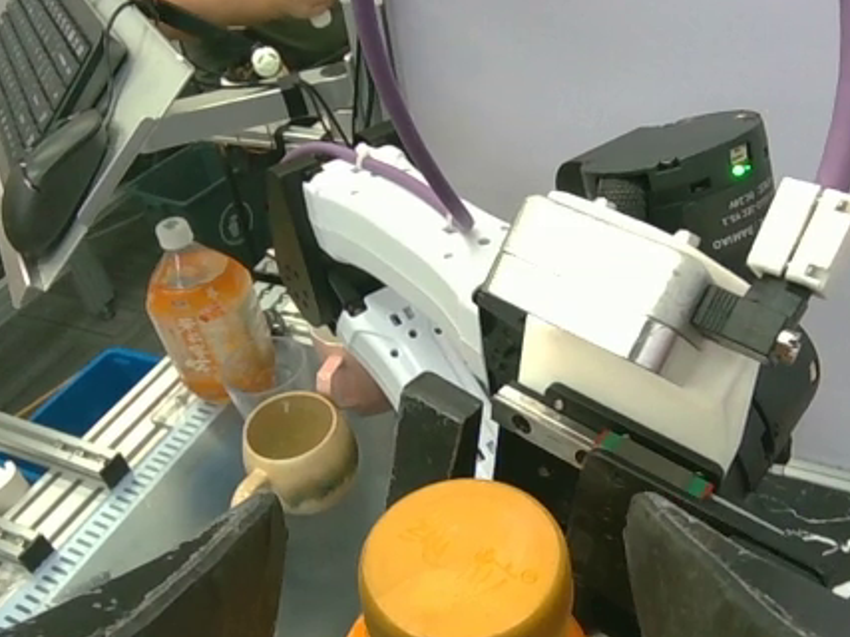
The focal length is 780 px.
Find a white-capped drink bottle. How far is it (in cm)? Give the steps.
Location: (212, 327)
Edge pixels: (154, 327), (253, 291)
Apparent size = √((253 − 154)² + (327 − 291)²) = 105 px
True size ≈ 10.4 cm
Distance from the camera = focal length × true size / apparent size = 780 × 10.4 / 105 = 77.3 cm
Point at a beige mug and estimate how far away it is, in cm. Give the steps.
Location: (295, 450)
Edge pixels: (299, 391), (299, 514)
Apparent size = 514 − 391 = 123 px
True size ≈ 11.1 cm
Distance from the camera = focal length × true size / apparent size = 780 × 11.1 / 123 = 70.4 cm
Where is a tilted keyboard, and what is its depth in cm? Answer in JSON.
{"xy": [52, 88], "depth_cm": 55.0}
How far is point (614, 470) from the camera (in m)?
0.186
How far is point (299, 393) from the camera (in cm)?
70.8
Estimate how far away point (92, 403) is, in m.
1.463
